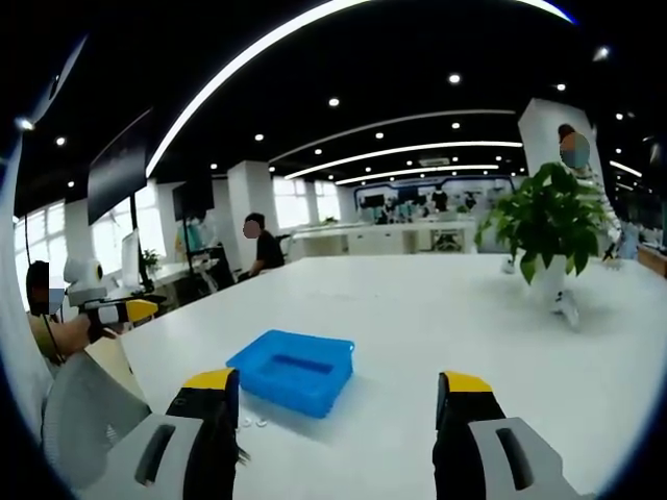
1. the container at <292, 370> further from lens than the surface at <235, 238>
no
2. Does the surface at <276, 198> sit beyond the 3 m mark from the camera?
yes
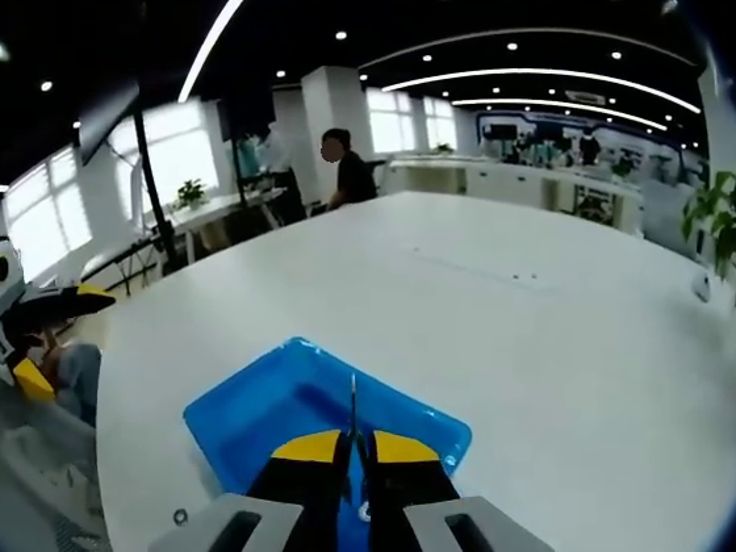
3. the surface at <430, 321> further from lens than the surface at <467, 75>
no
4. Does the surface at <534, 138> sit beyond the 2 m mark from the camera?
yes
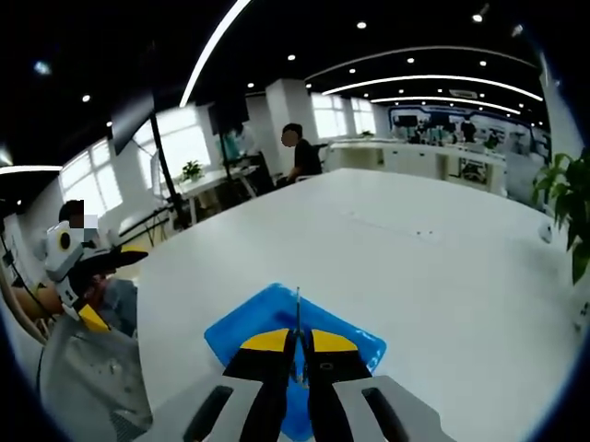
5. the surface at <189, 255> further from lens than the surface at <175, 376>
yes
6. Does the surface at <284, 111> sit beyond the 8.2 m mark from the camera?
no
